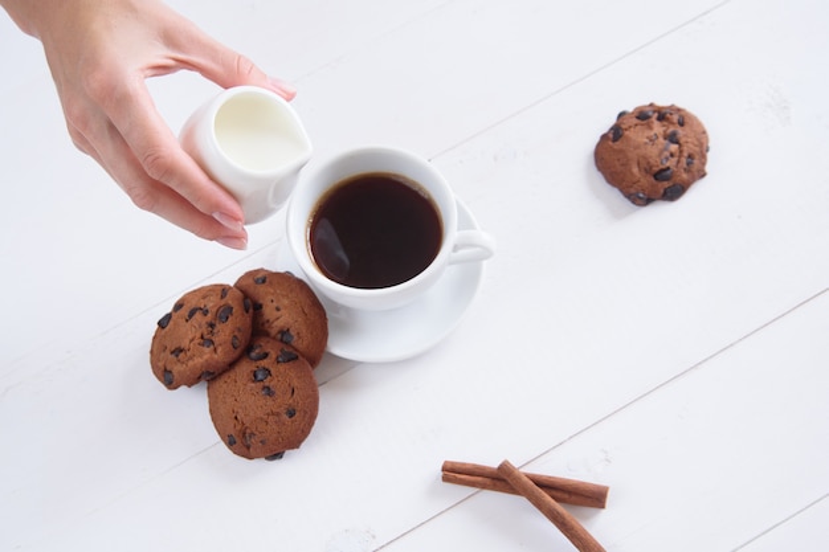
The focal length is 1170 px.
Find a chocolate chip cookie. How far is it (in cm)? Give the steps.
Location: (265, 400)
Opposite edges: (243, 456), (286, 344)
Span in pixels = √((286 − 243)² + (456 − 344)²) = 120 px
Physical span ≈ 6.3 cm
Distance = focal length × physical span / span in pixels = 1170 × 6.3 / 120 = 61.4 cm
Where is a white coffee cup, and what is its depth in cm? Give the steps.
Location: (379, 164)
Opposite edges: (286, 209), (493, 246)
Span in pixels = √((493 − 286)² + (246 − 209)²) = 210 px
Physical span ≈ 11.1 cm
Distance = focal length × physical span / span in pixels = 1170 × 11.1 / 210 = 61.8 cm
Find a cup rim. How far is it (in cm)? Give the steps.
Location: (306, 215)
Opposite edges: (288, 240), (456, 203)
Span in pixels = √((456 − 288)² + (240 − 203)²) = 172 px
Physical span ≈ 9.0 cm
Distance = focal length × physical span / span in pixels = 1170 × 9.0 / 172 = 61.2 cm
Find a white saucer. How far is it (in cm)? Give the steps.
Location: (401, 321)
Opposite edges: (330, 331), (478, 286)
Span in pixels = √((478 − 330)² + (331 − 286)²) = 155 px
Physical span ≈ 8.5 cm
Distance = focal length × physical span / span in pixels = 1170 × 8.5 / 155 = 64.2 cm
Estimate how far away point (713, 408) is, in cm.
65.4
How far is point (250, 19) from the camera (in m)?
0.723
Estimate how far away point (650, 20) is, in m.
0.711
